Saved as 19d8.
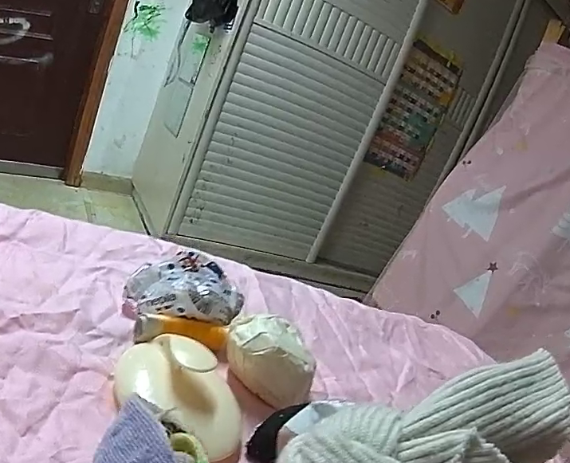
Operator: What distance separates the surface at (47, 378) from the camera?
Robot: 0.19 m.
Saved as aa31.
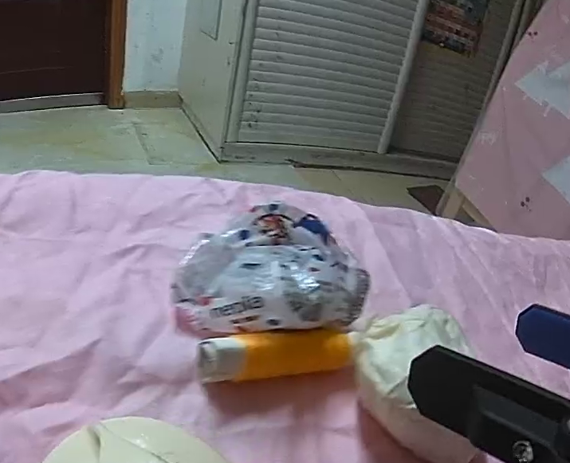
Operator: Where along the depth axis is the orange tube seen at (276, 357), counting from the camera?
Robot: 0.15 m.
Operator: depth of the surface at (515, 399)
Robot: 0.10 m.
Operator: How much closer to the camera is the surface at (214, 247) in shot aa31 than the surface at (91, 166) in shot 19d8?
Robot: 2.17 m.
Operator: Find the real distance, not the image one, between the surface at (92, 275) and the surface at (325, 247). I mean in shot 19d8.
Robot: 2.18 m.
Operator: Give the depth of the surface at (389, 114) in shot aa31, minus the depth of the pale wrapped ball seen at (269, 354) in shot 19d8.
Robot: 1.85 m.
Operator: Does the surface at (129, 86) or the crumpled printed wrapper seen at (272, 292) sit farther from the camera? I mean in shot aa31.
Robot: The surface at (129, 86).
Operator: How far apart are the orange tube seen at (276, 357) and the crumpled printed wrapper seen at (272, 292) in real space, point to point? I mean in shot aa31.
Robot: 0.02 m.
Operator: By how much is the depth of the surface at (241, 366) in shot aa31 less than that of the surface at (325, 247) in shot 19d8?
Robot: 2.30 m.
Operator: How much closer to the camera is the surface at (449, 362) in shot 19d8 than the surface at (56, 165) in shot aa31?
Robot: 1.26 m.
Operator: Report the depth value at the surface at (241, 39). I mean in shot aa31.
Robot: 1.65 m.
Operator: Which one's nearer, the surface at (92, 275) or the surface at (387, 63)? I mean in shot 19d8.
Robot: The surface at (92, 275).
